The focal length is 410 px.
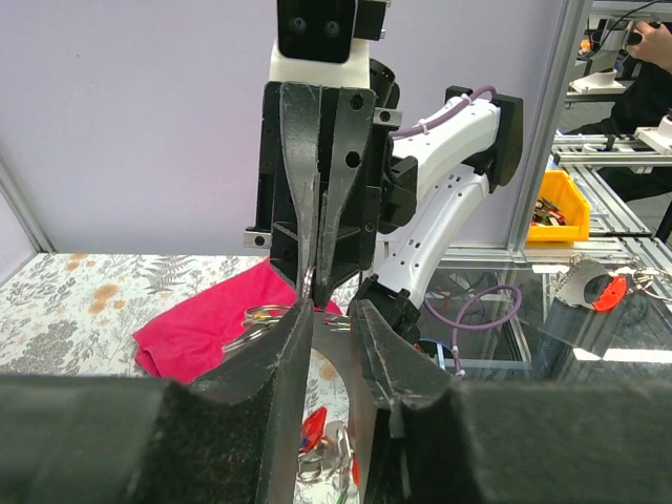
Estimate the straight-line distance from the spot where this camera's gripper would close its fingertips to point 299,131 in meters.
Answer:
0.10

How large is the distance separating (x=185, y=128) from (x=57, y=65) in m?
0.23

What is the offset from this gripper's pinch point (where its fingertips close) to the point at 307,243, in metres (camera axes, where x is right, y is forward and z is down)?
(-0.010, 0.028, -0.025)

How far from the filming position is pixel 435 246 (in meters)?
0.51

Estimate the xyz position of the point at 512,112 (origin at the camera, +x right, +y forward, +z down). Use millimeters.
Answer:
(204, 475, -169)

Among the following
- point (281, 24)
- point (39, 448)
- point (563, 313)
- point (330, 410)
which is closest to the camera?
point (39, 448)

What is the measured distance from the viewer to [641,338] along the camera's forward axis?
621 millimetres

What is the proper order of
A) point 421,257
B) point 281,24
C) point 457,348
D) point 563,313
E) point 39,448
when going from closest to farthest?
point 39,448
point 281,24
point 421,257
point 457,348
point 563,313

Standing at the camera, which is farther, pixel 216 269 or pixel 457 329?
pixel 216 269

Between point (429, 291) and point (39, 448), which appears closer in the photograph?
point (39, 448)

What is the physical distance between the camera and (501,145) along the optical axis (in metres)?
0.50

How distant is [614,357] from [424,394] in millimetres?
669

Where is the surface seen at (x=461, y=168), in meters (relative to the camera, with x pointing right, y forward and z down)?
(0.159, 0.528, -0.115)

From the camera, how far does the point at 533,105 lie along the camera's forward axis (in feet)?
2.17

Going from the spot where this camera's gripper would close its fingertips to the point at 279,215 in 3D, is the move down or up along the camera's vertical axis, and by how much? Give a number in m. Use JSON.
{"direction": "up", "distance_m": 0.042}

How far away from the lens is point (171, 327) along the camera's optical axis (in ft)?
2.11

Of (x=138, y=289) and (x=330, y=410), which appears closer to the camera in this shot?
(x=330, y=410)

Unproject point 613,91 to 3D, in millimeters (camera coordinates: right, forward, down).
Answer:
(992, 1454, -597)

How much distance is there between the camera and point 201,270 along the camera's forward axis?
2.644ft

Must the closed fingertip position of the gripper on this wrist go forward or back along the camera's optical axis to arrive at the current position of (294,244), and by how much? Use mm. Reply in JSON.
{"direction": "forward", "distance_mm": 75}

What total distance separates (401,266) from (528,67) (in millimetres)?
392

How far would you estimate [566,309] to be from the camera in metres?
0.68

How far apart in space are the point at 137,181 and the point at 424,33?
1.962 feet

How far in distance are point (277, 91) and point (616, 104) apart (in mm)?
1702

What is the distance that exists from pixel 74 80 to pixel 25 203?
12.68 inches

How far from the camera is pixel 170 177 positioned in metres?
0.80

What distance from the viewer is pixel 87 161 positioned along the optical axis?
2.595ft
